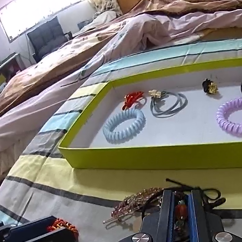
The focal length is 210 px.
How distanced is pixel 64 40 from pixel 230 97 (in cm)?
266.2

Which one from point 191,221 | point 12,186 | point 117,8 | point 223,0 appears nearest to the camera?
point 191,221

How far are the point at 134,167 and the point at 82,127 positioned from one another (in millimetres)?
108

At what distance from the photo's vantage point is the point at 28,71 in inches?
67.32

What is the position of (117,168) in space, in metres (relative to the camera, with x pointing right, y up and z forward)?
(-0.004, -0.047, 0.212)

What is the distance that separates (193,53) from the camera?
37.9 cm

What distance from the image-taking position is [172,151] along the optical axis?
0.164 m

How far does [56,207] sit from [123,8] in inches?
113.65

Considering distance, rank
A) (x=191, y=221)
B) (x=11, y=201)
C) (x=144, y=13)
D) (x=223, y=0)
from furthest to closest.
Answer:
1. (x=223, y=0)
2. (x=144, y=13)
3. (x=11, y=201)
4. (x=191, y=221)

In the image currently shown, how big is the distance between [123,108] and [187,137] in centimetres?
11.5

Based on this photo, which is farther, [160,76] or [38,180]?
[160,76]

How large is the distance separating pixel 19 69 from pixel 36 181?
99.53 inches

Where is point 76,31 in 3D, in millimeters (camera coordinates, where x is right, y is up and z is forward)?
(-693, 1258, 2793)

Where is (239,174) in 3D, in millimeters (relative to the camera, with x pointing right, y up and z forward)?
(93, -43, 145)

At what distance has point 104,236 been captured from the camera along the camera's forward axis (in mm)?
161

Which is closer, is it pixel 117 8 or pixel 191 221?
pixel 191 221

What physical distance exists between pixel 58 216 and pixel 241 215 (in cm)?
17.7

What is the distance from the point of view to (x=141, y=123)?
251mm

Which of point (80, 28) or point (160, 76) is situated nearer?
point (160, 76)

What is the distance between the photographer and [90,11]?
275.7 cm

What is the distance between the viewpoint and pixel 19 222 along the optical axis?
0.223 metres

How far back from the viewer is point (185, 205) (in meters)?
0.113

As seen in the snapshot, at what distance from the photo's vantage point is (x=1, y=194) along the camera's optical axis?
284 mm
